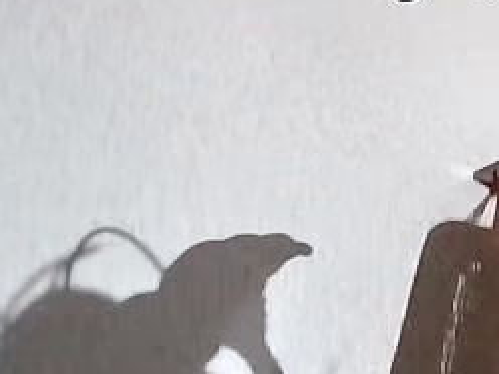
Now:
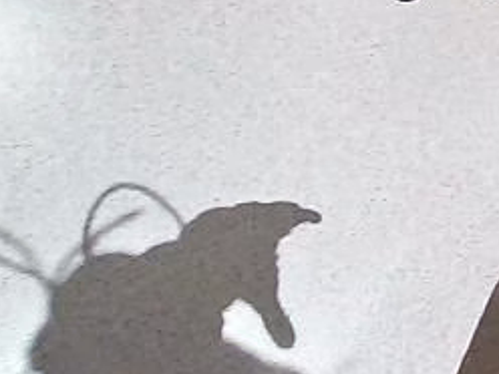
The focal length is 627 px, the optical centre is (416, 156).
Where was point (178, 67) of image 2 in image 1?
[27, 79]
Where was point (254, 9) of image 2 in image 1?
[104, 3]
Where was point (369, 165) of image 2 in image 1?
[265, 146]
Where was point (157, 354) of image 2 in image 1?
out of view
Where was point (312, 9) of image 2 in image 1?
out of view
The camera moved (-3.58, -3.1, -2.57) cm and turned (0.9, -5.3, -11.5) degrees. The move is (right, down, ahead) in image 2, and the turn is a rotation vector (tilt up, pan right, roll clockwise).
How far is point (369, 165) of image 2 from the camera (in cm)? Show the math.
In image 1: (265, 146)
Lens distortion: small
With the camera's turn undone = (265, 146) rotated by (-0.9, 5.3, 11.5) degrees = (329, 132)
Parallax in x = 329 - 369 = -40 px
Pixels from centre = 329 - 416 = -87 px
Depth = (focal length × move right - pixels from centre × move ahead) / parallax = (627 × (-3.58) - (-87) × (-2.57)) / (-40) = (-2244.66 - 223.59) / (-40) = -2468.25 / (-40) = 61.7 cm
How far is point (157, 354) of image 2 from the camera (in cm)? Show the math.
In image 1: out of view, so can't triangulate
Depth ≈ 50.3 cm
